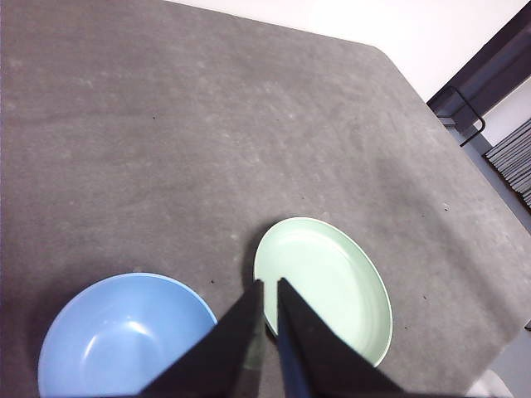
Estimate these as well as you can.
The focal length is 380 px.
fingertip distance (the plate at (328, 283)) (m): 0.384
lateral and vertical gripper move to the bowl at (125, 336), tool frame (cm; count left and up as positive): (+13.1, -16.1)
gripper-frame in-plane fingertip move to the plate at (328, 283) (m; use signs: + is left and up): (-0.072, -0.204)
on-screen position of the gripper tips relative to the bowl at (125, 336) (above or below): above
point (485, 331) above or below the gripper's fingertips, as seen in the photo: below
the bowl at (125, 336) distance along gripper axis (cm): 16.8
